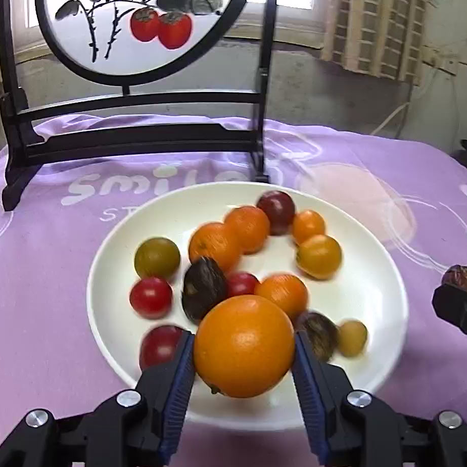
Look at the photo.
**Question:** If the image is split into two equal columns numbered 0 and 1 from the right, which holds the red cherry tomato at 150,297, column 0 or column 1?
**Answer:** column 1

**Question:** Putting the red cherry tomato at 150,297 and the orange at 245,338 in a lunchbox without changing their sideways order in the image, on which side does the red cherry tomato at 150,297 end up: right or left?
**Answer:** left

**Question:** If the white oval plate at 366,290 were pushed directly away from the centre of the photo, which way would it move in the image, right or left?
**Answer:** right

